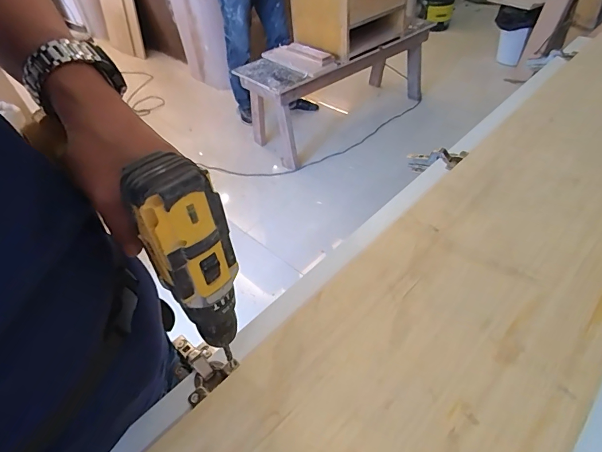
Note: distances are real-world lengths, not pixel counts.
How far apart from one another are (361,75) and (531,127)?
2079 mm

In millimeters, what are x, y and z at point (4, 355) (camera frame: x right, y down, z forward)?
(-168, 73, 213)

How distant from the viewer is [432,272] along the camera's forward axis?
457mm

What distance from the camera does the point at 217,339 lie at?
34.2 centimetres

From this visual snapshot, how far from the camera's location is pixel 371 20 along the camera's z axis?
177.9cm

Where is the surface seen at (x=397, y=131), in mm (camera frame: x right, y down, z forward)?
(567, -561, 2219)

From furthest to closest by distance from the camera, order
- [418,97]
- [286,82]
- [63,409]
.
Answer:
[418,97] → [286,82] → [63,409]

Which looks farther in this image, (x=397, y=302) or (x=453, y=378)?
(x=397, y=302)

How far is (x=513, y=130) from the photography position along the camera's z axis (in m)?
0.674

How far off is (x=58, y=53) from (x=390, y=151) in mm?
1959

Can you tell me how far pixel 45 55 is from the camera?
266 millimetres

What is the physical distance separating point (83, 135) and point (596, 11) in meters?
2.540

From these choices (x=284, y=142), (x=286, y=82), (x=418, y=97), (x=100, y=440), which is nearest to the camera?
(x=100, y=440)

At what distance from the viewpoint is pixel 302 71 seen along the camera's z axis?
1789mm

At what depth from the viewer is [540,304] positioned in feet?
1.363

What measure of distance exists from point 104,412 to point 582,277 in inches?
19.99

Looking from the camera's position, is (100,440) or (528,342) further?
(528,342)

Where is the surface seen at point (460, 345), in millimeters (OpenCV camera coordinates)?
(164, 123, 387)

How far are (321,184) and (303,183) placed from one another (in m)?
0.105

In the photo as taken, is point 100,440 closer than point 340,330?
Yes

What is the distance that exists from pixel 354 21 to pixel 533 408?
1.745m

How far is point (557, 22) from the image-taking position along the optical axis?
218.4 cm

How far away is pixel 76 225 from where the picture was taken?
25.9 centimetres
